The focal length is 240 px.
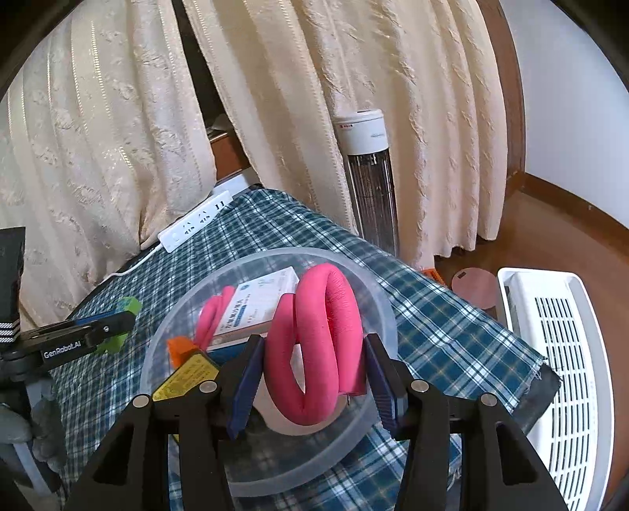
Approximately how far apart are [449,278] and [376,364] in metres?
1.189

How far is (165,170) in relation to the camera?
354mm

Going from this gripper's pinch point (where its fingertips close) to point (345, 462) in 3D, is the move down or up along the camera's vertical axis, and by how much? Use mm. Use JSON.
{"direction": "down", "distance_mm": 77}

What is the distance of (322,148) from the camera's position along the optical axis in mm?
460

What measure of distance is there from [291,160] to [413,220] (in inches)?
20.03

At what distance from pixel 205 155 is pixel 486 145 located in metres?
1.126

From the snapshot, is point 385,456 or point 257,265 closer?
point 385,456

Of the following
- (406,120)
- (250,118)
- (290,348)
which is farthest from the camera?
(406,120)

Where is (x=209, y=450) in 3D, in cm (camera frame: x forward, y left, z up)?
(4.7, 2.8, -4.6)

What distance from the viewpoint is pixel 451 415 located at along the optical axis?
0.062 m

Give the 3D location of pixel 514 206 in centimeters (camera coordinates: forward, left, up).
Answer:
(136.6, -154.7, 55.4)

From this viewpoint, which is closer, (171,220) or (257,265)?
(257,265)

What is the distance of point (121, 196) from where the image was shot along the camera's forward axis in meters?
0.378

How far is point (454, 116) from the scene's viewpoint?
66.7 centimetres

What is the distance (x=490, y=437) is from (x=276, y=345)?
9.6cm

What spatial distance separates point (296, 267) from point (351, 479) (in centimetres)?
18.9

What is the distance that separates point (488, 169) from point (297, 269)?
3.802 feet

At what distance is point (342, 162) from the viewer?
0.490 m

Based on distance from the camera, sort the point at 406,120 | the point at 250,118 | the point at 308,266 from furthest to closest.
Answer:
the point at 406,120, the point at 250,118, the point at 308,266

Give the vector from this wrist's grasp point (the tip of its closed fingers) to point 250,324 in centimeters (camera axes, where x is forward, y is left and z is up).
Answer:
(4.4, 5.0, 0.1)

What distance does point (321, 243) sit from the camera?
11.57 inches

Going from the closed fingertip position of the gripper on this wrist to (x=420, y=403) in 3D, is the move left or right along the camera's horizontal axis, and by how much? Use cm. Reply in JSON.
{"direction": "right", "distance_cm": 3.3}

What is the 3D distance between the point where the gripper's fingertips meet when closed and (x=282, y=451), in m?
0.085

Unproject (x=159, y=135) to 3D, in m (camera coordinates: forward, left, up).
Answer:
(0.311, 0.282, 0.254)

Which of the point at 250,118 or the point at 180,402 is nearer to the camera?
the point at 180,402

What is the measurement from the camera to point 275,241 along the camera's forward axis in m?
0.329

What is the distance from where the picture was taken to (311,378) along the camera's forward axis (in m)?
0.098
